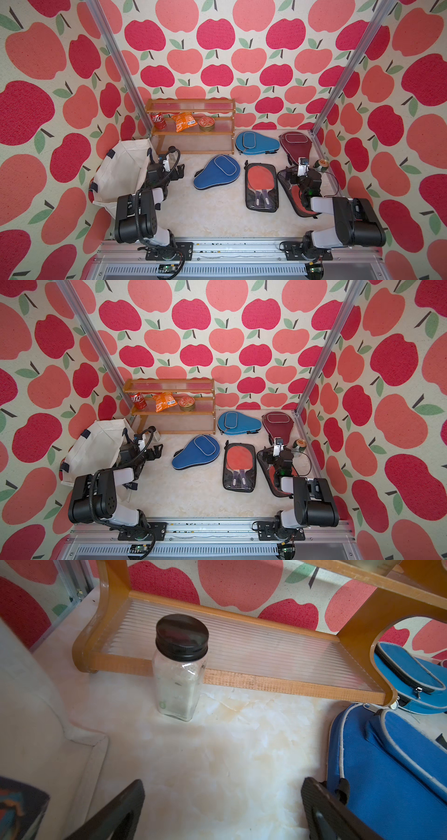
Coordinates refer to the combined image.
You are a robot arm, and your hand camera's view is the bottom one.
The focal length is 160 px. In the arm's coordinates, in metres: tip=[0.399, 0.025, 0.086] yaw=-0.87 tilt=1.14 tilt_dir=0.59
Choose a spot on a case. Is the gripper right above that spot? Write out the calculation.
Case: at (387, 765)
Where the gripper would land: (204, 801)
Gap right in the image ≈ 0.205 m
Gap up in the image ≈ 0.032 m
Image right, in the arm's axes = (cos(yaw), sin(yaw)) = (cos(-0.87), sin(-0.87)) = (0.645, -0.764)
Image up, in the arm's axes = (-sin(yaw), cos(yaw)) = (0.764, 0.645)
Move = gap right · image right + gap up · image up = 0.205 · (0.645, -0.764) + 0.032 · (0.764, 0.645) = (0.157, -0.136) m
Goal = tip + move = (0.399, 0.025) + (0.157, -0.136) = (0.556, -0.111) m
Length of the move = √(0.157² + (-0.136)²) = 0.208 m
Lined up (within 0.02 m)? 0.208 ≥ 0.02, so no
